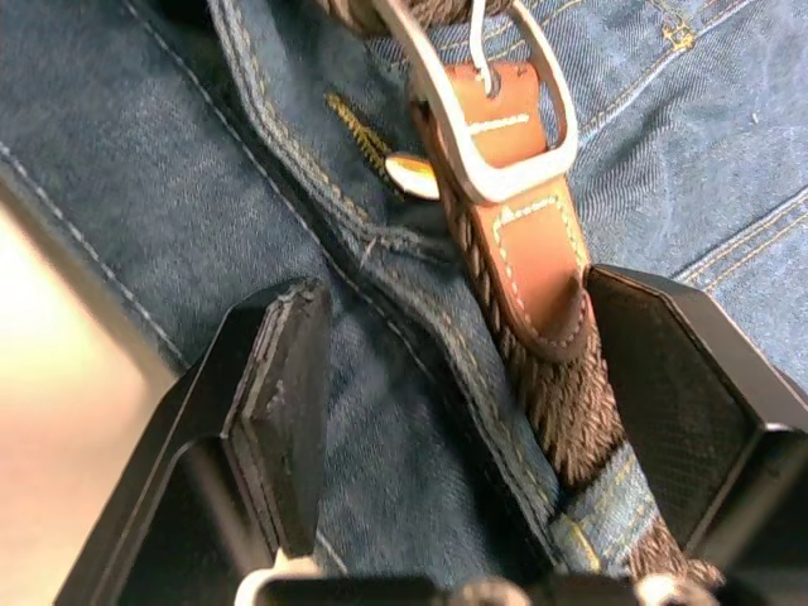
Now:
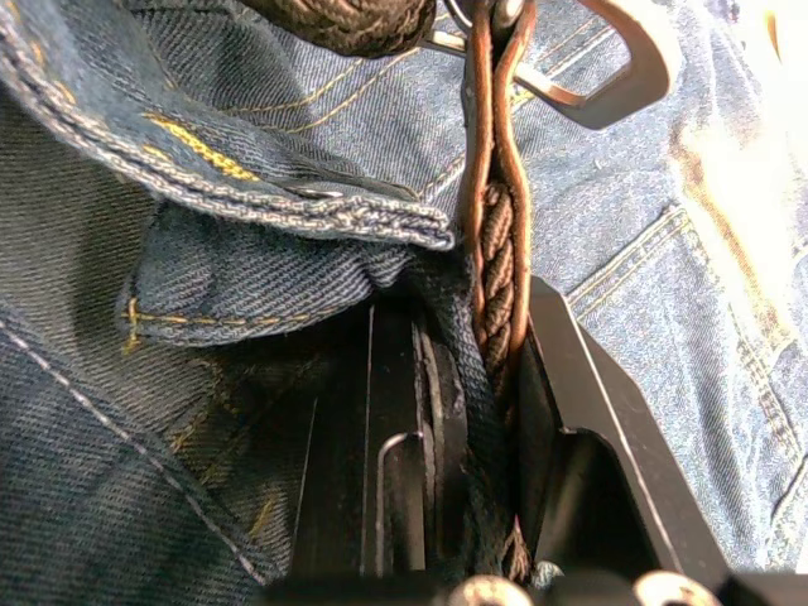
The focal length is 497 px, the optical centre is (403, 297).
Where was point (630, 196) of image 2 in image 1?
[790, 151]
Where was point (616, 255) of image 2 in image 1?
[774, 209]
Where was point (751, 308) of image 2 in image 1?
out of view
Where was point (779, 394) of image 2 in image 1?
out of view
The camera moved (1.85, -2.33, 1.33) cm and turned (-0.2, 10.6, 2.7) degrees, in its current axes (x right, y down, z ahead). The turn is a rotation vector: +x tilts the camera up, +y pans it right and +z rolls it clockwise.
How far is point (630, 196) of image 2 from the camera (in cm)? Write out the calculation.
Same point in image 1: (790, 151)
Lens distortion: small
With the camera's turn undone = (790, 151) rotated by (0.2, -10.6, -2.7) degrees = (654, 151)
Parallax in y = 151 - 196 = -45 px
Pixels from centre = 151 - 297 = -146 px
Depth = (focal length * move down - pixels from centre * move ahead) / parallax = (497 * (-2.33) - (-146) * 1.33) / (-45) = (-1158.01 - (-194.18)) / (-45) = -963.83 / (-45) = 21.4 cm
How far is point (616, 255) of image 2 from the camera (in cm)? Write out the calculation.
Same point in image 1: (774, 209)
Lens distortion: small
With the camera's turn undone = (774, 209) rotated by (0.2, -10.6, -2.7) degrees = (643, 203)
Parallax in y = 203 - 255 = -52 px
Pixels from centre = 203 - 297 = -94 px
Depth = (focal length * move down - pixels from centre * move ahead) / parallax = (497 * (-2.33) - (-94) * 1.33) / (-52) = (-1158.01 - (-125.02)) / (-52) = -1032.99 / (-52) = 19.9 cm
